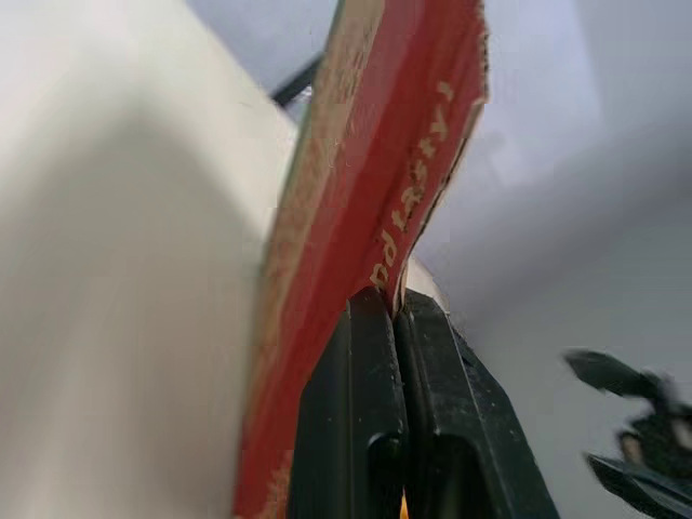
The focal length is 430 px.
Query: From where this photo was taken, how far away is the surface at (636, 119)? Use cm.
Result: 91.1 cm
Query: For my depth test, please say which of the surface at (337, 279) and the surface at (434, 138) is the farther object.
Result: the surface at (337, 279)
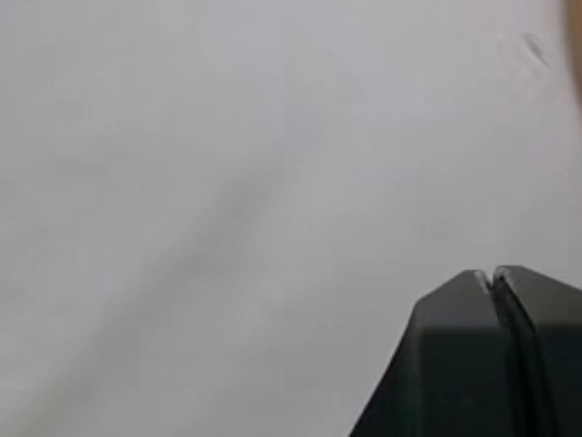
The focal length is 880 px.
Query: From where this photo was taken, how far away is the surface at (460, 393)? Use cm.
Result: 6.8 cm
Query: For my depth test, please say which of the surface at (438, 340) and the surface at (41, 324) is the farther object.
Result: the surface at (41, 324)
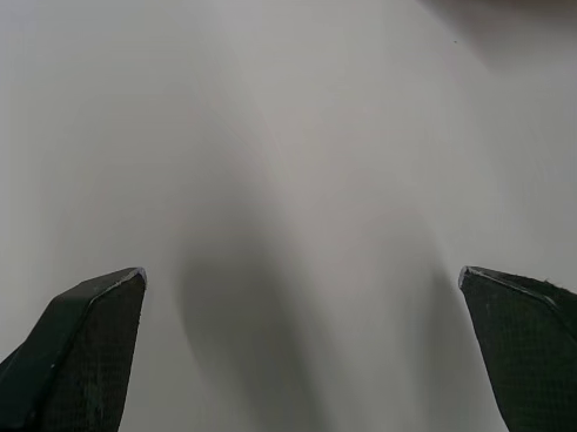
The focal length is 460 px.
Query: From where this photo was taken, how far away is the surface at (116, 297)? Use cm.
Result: 8.0 cm
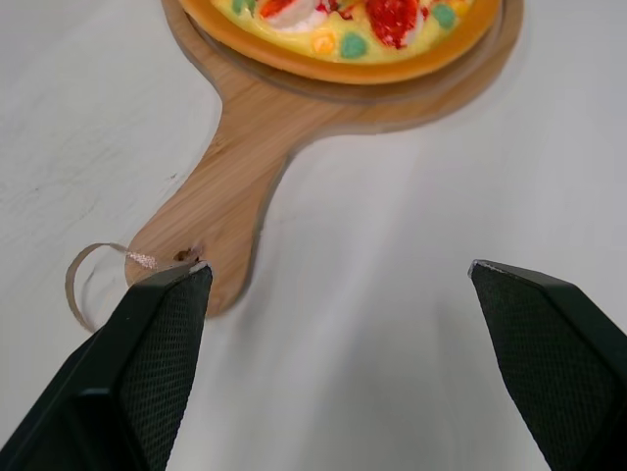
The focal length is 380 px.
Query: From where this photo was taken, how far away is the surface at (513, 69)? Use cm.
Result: 19.5 cm
